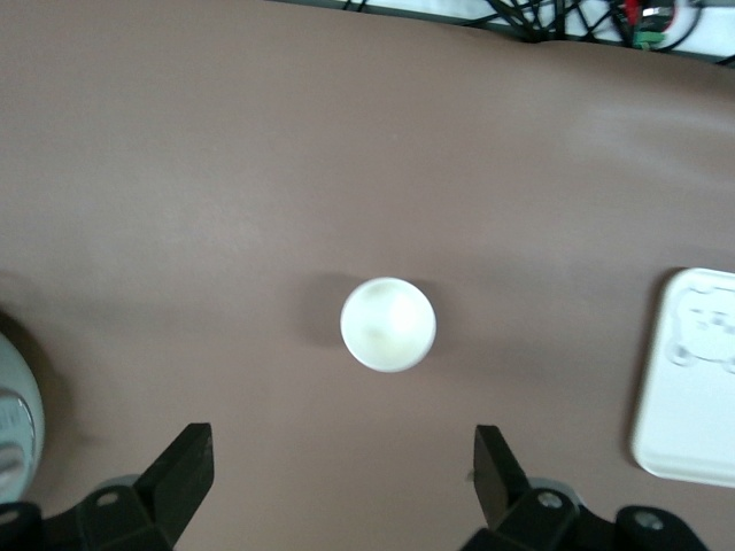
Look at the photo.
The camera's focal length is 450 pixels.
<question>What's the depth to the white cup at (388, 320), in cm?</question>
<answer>roughly 37.7 cm</answer>
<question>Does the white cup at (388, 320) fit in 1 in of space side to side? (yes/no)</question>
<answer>no</answer>
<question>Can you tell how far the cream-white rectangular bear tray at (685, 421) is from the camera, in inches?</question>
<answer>roughly 18.4 in</answer>
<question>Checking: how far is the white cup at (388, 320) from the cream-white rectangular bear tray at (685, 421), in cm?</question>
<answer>roughly 35.1 cm</answer>
